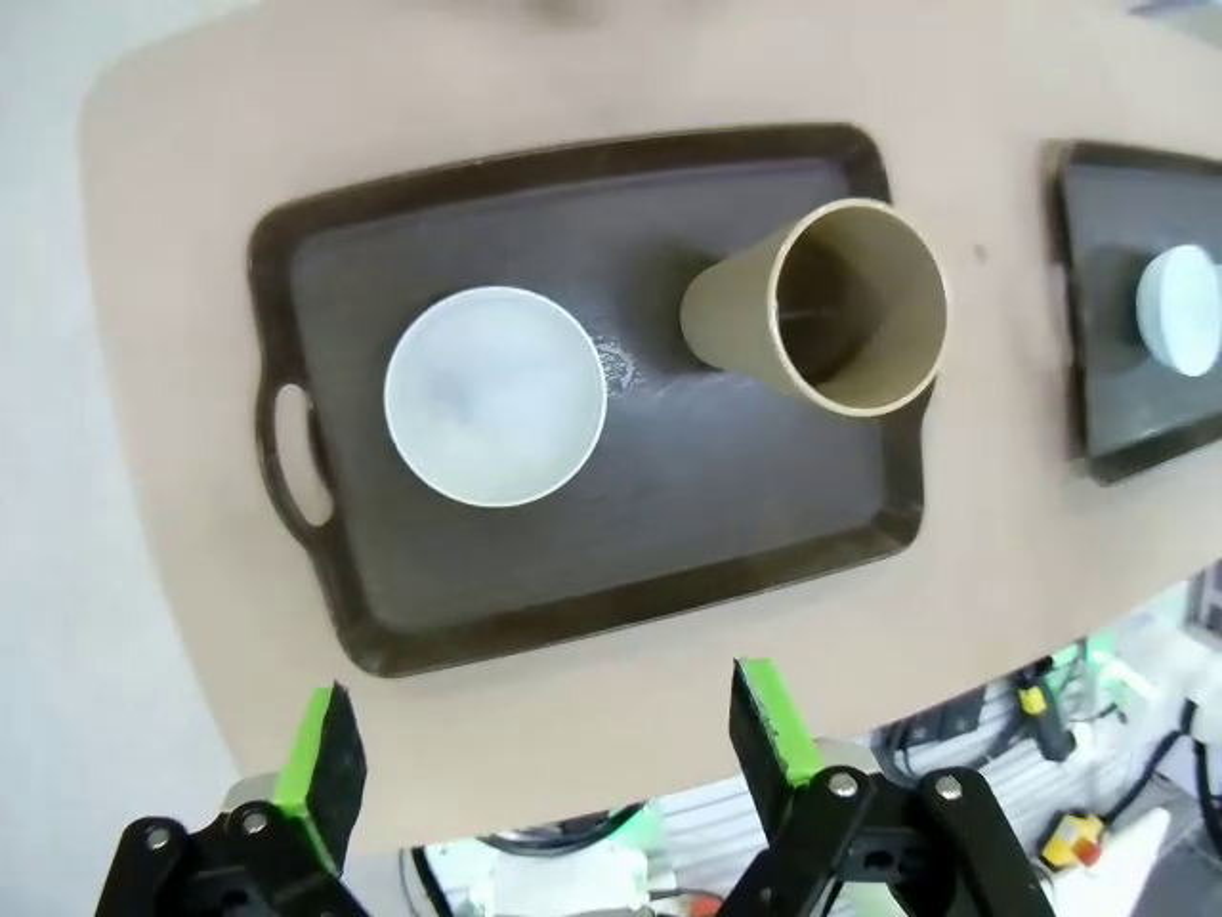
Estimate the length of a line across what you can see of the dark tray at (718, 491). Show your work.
Physical size ≈ 28.6 cm
Opposite edges: (540, 151), (631, 623)
Apparent size = √((631 - 540)² + (623 - 151)²) = 481 px
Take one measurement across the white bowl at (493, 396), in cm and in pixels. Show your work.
Physical size ≈ 11.7 cm
Opposite edges: (417, 475), (572, 319)
Apparent size = √((572 - 417)² + (475 - 319)²) = 220 px
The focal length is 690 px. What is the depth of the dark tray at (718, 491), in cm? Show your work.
Distance from the camera = focal length · physical size / apparent size = 690 · 28.6 / 481 = 41.0 cm
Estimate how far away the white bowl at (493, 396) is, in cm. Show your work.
Distance from the camera = focal length · physical size / apparent size = 690 · 11.7 / 220 = 36.7 cm
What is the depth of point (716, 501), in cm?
43.7
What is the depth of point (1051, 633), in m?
0.522
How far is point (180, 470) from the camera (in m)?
0.385
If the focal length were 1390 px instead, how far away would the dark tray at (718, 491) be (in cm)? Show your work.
Distance from the camera = focal length · physical size / apparent size = 1390 · 28.6 / 481 = 82.6 cm
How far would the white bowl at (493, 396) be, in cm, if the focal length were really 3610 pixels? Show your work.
Distance from the camera = focal length · physical size / apparent size = 3610 · 11.7 / 220 = 192.0 cm
